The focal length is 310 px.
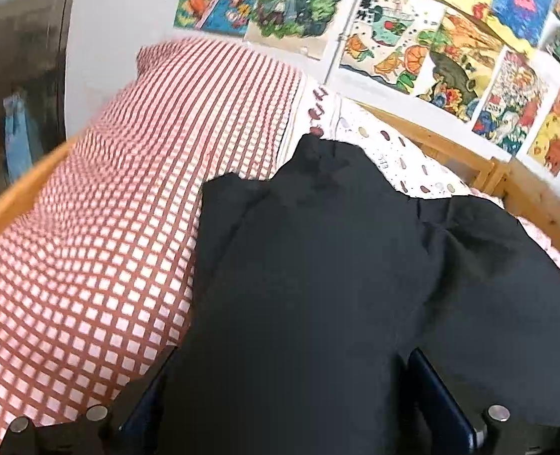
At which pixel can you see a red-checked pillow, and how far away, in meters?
(102, 243), 0.166 meters

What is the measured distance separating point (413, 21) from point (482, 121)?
0.45 metres

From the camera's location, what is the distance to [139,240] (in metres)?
0.17

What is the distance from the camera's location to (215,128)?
0.877 feet

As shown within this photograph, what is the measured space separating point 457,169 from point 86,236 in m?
1.16

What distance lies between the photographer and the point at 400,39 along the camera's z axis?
2.660 feet

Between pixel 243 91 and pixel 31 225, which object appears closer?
pixel 31 225

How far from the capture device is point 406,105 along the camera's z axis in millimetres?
937

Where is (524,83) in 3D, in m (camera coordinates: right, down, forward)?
(0.892, -0.585, 0.798)

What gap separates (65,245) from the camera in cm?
16.3

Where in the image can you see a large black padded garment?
(328, 268)

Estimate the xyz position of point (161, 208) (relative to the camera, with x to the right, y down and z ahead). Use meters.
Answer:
(-0.079, -0.014, 0.195)

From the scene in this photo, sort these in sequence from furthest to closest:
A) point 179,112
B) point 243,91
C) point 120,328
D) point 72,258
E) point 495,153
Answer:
point 495,153 → point 243,91 → point 179,112 → point 72,258 → point 120,328

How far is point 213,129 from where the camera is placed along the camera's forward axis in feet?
0.87

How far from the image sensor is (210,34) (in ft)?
2.84

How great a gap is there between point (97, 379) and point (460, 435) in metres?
0.14

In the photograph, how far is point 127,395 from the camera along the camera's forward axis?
74mm

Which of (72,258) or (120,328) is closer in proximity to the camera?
(120,328)

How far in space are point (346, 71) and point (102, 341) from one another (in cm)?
100.1
